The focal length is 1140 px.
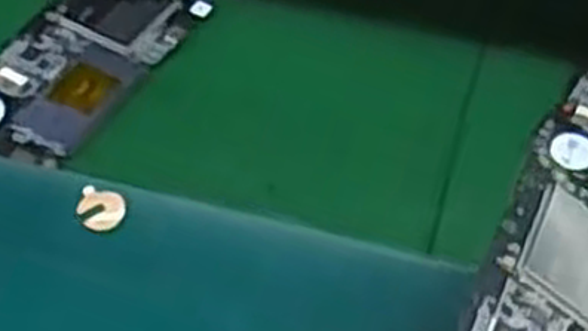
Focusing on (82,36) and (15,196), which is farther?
(82,36)

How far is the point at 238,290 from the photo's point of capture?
0.429 m

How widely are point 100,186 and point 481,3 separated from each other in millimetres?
345

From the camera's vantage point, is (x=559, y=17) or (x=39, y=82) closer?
(x=39, y=82)

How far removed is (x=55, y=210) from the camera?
1.516 ft

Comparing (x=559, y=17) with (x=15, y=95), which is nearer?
(x=15, y=95)

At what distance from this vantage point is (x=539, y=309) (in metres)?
0.327

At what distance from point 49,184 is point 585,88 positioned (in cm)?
24.0

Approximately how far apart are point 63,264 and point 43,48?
12.7 centimetres

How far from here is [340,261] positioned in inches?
16.82

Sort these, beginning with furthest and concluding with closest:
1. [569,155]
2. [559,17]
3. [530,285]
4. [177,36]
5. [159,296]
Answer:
[559,17] > [177,36] > [569,155] > [159,296] > [530,285]

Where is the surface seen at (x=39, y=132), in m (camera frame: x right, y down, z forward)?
(-0.109, -0.014, 0.501)

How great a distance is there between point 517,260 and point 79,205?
0.199 m

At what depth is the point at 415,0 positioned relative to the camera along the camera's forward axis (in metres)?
0.746

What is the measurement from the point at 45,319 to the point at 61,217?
44 mm

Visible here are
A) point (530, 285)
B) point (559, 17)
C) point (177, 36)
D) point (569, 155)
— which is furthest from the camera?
point (559, 17)

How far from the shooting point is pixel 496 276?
0.328 m

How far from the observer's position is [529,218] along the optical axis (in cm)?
34.4

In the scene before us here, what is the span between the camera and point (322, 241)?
435 millimetres

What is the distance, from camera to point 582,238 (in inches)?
13.78

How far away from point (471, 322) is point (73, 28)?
0.965 feet

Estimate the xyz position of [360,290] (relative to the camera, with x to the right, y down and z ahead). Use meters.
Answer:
(0.024, 0.046, 0.420)

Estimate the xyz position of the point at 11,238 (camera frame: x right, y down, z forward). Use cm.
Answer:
(-11.1, 2.8, 45.9)
